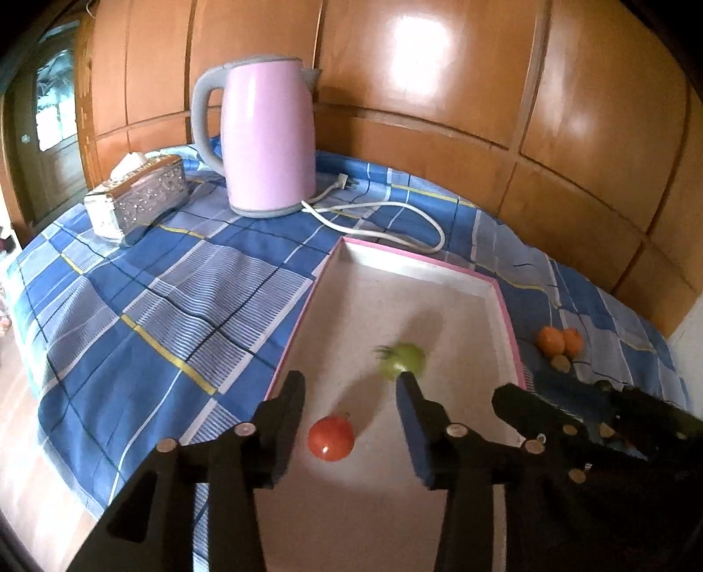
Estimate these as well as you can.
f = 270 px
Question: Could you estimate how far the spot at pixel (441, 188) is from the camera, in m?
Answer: Its depth is about 0.439 meters.

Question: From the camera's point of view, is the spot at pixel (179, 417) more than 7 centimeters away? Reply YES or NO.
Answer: YES

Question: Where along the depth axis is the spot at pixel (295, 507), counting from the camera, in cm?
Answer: Looks like 13.1 centimeters.

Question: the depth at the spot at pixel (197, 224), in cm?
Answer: About 35.4 centimeters from the camera.

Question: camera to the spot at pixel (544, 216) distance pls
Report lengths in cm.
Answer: Approximately 40.4 centimeters.

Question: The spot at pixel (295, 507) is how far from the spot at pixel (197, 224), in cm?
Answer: approx 38.9 centimeters

